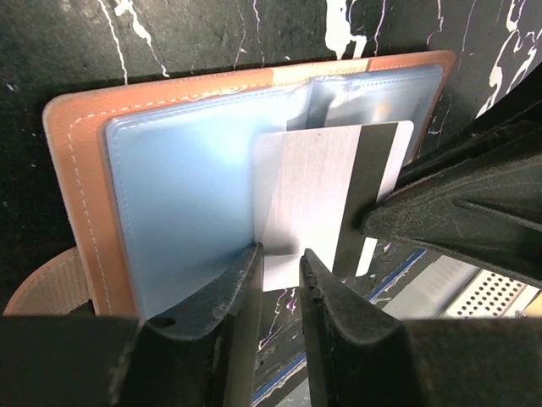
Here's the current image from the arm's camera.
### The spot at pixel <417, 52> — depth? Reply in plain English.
14.5 centimetres, roughly.

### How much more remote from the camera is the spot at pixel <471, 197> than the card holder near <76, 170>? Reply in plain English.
Something like 4.5 centimetres.

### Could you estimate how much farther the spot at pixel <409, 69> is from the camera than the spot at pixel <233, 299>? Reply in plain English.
5.3 centimetres behind.

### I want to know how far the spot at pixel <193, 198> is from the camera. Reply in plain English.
The depth is 11.1 centimetres.

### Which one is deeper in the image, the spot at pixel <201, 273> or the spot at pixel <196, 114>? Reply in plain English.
The spot at pixel <201, 273>, it's more distant.

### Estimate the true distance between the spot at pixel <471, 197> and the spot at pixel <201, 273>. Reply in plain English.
10.0 centimetres or so.

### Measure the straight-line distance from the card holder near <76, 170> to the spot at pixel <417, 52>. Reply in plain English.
Approximately 13.1 centimetres.

